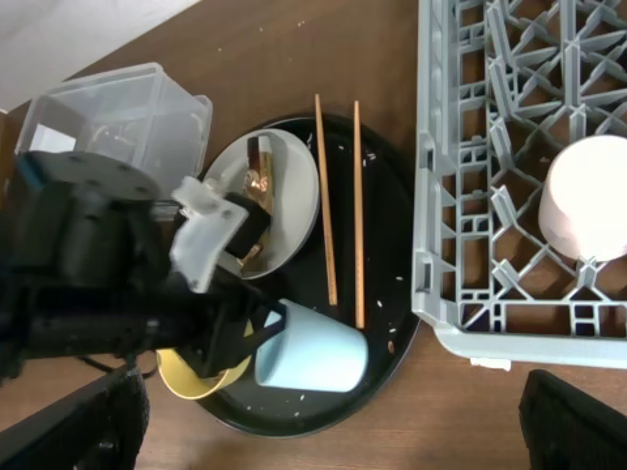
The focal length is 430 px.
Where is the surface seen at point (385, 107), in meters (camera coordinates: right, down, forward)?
(0.082, -0.144, 0.474)

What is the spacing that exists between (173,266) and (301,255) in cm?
21.9

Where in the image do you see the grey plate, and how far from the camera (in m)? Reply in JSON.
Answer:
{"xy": [290, 196], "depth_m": 0.505}

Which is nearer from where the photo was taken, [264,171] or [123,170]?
[123,170]

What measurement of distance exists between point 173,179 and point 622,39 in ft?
1.67

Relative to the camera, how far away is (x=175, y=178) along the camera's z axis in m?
0.57

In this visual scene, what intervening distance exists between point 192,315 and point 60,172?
13.0cm

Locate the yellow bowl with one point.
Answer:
[199, 383]

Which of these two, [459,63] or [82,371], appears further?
[82,371]

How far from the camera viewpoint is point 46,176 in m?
0.21

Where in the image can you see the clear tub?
(101, 111)

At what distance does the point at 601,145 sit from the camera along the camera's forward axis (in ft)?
0.82

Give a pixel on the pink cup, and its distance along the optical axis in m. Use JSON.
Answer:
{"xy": [597, 196], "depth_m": 0.250}

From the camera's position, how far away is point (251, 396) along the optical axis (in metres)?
0.47

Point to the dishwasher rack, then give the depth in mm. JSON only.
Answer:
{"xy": [431, 196], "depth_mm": 322}

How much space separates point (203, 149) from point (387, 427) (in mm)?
434

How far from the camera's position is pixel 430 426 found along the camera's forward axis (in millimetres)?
371

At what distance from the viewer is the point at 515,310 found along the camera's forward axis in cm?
34.6

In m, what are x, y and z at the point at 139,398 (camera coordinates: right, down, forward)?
(-0.038, 0.036, 0.094)

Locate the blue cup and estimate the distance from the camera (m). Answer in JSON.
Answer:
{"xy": [308, 346], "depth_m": 0.345}

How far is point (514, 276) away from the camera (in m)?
0.34

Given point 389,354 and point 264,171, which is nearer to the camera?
point 389,354

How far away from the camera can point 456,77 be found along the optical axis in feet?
1.33
